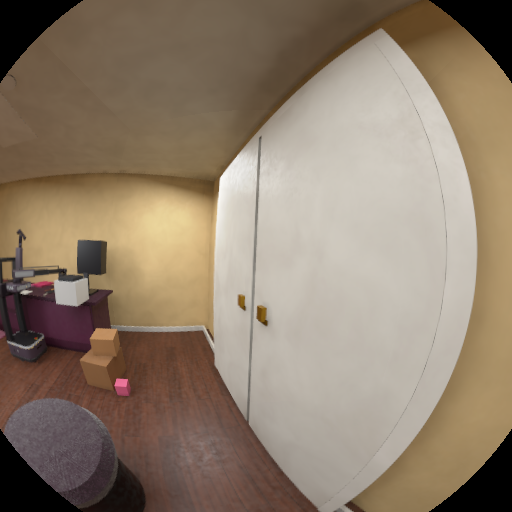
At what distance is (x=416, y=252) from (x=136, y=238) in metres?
3.39

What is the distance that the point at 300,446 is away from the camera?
1.851ft

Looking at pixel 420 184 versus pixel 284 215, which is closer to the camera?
pixel 420 184

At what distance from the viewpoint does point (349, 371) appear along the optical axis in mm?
462

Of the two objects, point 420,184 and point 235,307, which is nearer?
point 420,184

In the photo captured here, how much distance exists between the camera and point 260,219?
107.3cm

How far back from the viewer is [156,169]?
257.8cm

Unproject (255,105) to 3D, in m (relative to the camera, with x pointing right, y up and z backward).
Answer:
(-0.005, 1.370, -1.309)

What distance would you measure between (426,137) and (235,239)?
4.408 ft

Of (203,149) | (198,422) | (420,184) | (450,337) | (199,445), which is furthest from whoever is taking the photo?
(203,149)

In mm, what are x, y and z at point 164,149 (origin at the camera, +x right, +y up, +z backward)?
(-1226, 1427, -2002)

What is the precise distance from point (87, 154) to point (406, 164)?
3.36 metres

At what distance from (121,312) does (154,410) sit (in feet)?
6.91

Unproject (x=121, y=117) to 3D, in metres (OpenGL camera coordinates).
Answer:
(-1.389, 1.431, -1.179)

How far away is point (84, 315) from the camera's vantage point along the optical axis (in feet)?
5.08

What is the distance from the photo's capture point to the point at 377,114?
0.37 meters

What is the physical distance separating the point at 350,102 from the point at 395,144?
275 mm

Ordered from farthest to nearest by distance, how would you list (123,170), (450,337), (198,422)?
1. (123,170)
2. (198,422)
3. (450,337)

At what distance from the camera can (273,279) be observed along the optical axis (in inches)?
36.19

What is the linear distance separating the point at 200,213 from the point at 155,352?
2.42 m

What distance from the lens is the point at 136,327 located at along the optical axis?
8.644 ft

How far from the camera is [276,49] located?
671mm

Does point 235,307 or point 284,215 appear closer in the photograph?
point 284,215
